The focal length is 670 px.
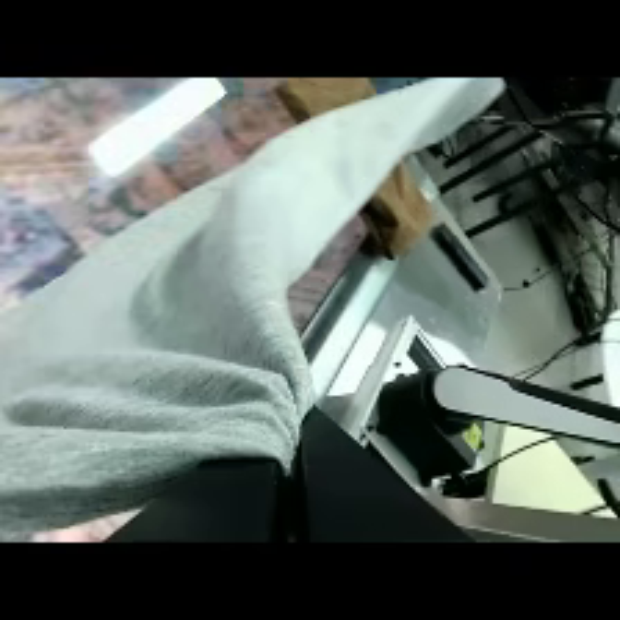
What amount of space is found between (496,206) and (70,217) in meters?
3.038

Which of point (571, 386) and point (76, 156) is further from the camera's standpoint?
point (571, 386)

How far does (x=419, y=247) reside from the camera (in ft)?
3.680

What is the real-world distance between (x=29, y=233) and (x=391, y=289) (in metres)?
0.568

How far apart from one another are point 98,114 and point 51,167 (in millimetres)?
99

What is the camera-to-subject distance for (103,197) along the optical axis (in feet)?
2.221

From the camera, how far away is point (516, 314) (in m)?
3.137

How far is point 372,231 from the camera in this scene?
3.316 ft

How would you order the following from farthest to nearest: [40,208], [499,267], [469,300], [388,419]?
1. [499,267]
2. [469,300]
3. [388,419]
4. [40,208]

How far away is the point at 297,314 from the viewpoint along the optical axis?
0.838 meters

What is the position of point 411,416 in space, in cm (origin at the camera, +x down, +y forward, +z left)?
(11.8, 81.3, -14.9)

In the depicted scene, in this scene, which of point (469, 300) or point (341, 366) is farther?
point (469, 300)

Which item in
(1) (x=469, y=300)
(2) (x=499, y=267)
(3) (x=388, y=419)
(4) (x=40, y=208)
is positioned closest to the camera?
(4) (x=40, y=208)

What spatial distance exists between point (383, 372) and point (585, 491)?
49.2cm

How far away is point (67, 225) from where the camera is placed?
2.088ft

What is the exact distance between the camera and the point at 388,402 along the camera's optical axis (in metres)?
0.841

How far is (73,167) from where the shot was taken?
66.3 cm

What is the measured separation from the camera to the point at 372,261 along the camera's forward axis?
39.18 inches

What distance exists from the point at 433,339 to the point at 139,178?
0.536m

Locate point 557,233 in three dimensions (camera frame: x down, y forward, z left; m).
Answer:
(-0.499, 3.821, -1.547)

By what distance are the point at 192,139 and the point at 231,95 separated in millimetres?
121

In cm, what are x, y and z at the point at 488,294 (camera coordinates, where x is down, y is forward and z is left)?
(-4.8, 124.3, -37.3)

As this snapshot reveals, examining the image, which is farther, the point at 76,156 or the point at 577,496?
the point at 577,496
